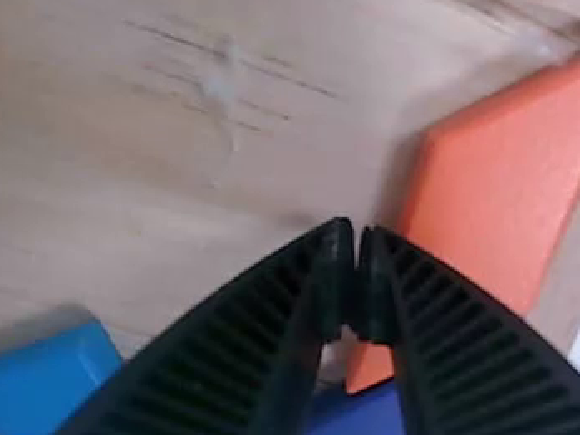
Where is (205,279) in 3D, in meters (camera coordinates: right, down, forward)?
(-0.014, 0.010, 0.129)

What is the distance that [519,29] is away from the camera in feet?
0.34

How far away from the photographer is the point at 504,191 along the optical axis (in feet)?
0.36

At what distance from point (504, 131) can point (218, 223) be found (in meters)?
0.05

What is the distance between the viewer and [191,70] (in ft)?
0.37

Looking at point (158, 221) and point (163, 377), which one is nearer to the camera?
point (163, 377)

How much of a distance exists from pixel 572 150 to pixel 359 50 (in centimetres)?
3.5

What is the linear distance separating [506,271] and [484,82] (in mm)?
30

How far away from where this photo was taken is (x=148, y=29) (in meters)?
0.11

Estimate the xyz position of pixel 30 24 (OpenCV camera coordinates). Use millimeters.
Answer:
(-37, -28, 114)

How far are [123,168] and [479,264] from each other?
57mm

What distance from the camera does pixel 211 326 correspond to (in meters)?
0.10

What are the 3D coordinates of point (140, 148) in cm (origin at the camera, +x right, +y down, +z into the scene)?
(-2.3, -1.1, 12.0)

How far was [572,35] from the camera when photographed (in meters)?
0.10

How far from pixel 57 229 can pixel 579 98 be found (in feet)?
0.28

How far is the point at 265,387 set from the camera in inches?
3.52

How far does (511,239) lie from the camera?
0.11 metres

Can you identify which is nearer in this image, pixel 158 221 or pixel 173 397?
pixel 173 397

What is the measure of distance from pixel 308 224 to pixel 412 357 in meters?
0.04

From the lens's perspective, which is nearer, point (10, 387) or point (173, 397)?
point (173, 397)

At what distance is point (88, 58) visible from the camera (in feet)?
0.38
